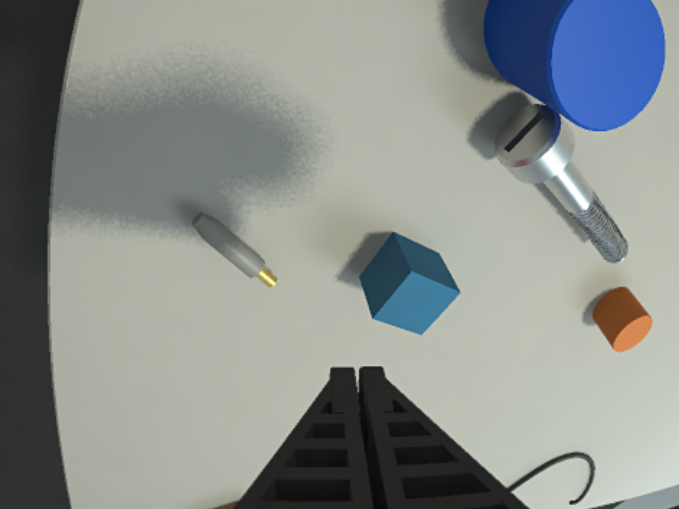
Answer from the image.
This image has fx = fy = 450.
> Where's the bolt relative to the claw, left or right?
right
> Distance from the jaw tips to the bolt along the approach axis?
about 4.6 centimeters
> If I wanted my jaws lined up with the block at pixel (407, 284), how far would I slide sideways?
2.5 centimeters right
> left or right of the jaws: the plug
left
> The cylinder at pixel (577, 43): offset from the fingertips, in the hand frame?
6.3 centimeters right, then 9.6 centimeters up, then 1.8 centimeters forward
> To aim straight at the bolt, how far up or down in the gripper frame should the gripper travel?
6.0 centimeters up
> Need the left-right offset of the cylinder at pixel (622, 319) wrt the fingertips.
17.1 centimeters right
